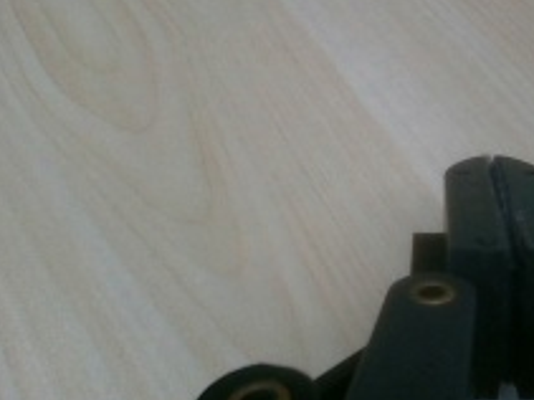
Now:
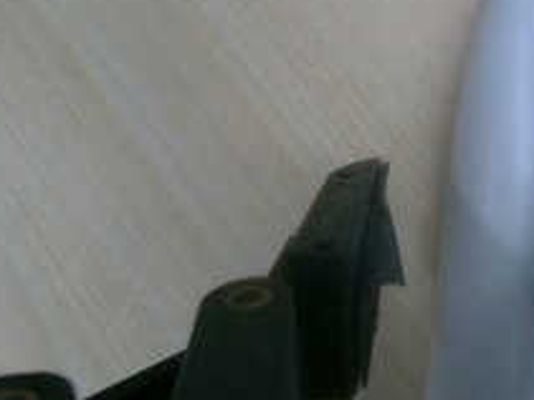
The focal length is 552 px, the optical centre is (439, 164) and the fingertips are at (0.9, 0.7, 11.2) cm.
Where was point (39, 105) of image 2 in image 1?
[306, 107]
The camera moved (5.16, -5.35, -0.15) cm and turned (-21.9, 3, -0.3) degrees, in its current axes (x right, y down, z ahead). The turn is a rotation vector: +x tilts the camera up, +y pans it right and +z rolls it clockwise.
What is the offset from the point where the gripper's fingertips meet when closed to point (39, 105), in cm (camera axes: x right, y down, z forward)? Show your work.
Match in image 1: (306, 107)
Lens distortion: small
Without the rotation = (306, 107) rotated by (21.9, -3, 0.3) degrees = (257, -131)
Shift in y = -131 - 105 = -236 px
Pixels from centre = -131 - 164 = -295 px
Depth = (focal length × move down - pixels from centre × move ahead) / shift = (552 × (-5.35) - (-295) × (-0.15)) / (-236) = (-2953.2 - 44.25) / (-236) = -2997.45 / (-236) = 12.7 cm
Right of the camera = (x - centre x) × depth / focal length = (39 - 439) × 12.7 / 552 = -9.2 cm
Down from the camera = (y - centre y) × depth / focal length = (105 - 164) × 12.7 / 552 = -1.4 cm
From the fingertips = (right, down, depth) - fingertips = (-9.2, -1.4, 12.7) - (0.9, 0.7, 11.2) = (-10.1, -2.1, 1.5) cm
Is that point where the fingertips would close? no
